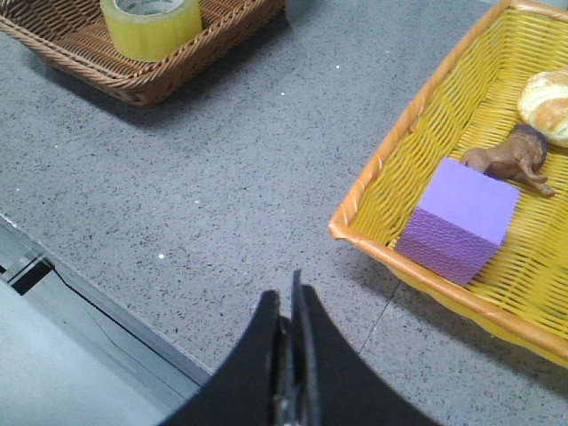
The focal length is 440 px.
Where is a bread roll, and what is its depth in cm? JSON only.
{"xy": [548, 94], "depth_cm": 41.9}
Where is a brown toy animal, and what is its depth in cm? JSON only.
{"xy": [509, 156], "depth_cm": 39.3}
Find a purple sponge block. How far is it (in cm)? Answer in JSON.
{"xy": [458, 221], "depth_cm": 30.1}
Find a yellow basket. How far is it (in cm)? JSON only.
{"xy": [390, 177], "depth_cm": 35.7}
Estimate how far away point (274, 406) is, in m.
0.07
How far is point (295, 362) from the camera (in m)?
0.10
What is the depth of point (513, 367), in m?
0.31
